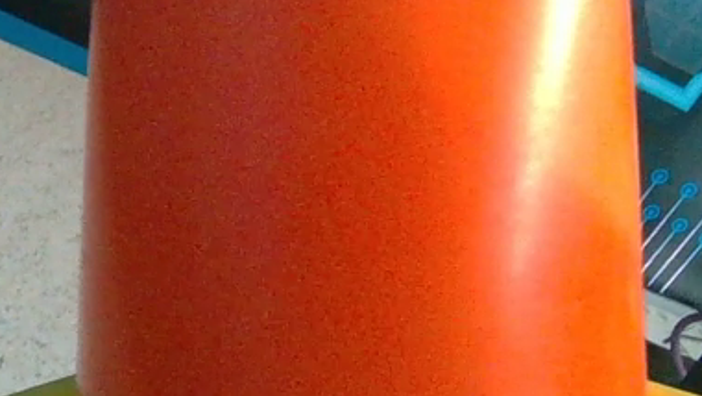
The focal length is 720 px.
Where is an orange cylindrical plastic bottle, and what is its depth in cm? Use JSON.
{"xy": [363, 371], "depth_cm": 4.7}
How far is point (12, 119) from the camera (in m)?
0.542
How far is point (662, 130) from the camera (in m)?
0.711
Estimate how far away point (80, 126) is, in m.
0.575
